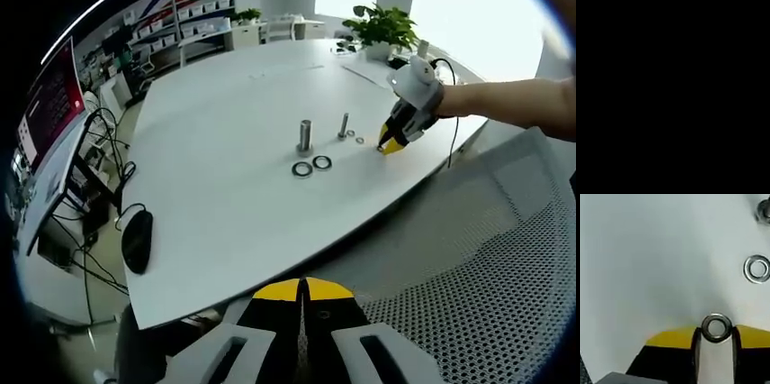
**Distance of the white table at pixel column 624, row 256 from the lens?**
14.6 centimeters

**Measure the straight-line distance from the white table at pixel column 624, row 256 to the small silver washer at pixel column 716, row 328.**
7.9 centimeters

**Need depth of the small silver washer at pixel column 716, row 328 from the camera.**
13.3 centimeters

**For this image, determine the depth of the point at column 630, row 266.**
14.5 centimeters

